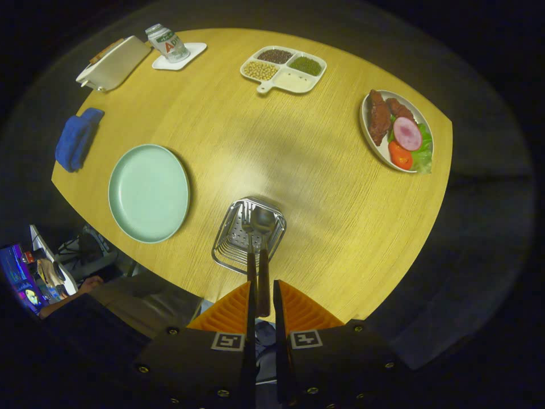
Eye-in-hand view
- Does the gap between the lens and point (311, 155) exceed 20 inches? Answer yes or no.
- no
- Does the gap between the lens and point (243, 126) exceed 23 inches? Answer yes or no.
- no
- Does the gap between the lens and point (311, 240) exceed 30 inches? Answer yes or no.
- no
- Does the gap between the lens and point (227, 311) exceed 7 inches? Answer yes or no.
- no
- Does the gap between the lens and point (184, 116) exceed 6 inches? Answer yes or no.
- yes
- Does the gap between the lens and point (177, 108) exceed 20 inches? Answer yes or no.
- no
